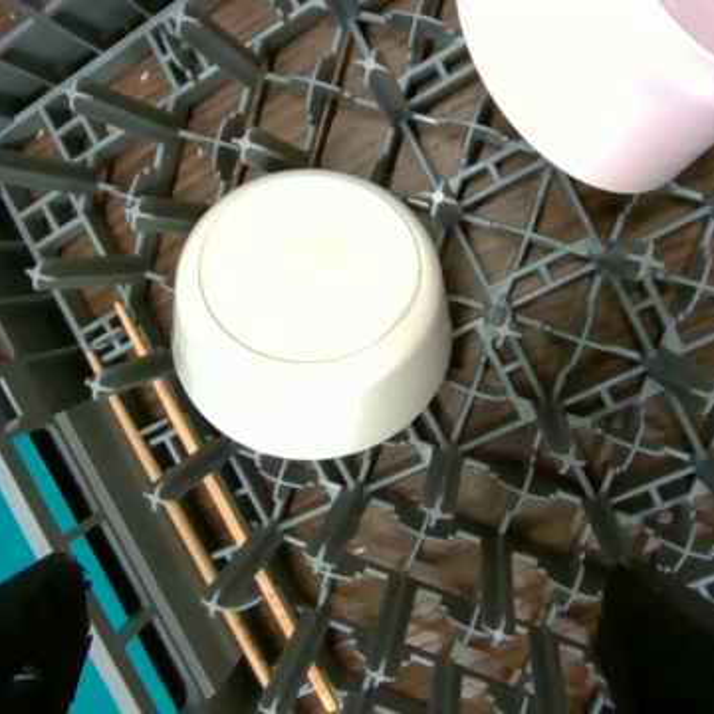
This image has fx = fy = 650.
Question: left or right: which way does the grey rack @ (36, 171) go to reach the white bowl @ (310, 340)?
Answer: right

Question: Moving the white bowl @ (310, 340) toward the grey rack @ (36, 171): up or down, as seen in the picture?
Answer: up

Question: Would advancing the gripper 9 centimeters along its pointing direction leave the fingertips short of the point level with the white bowl @ (310, 340)?
Answer: yes

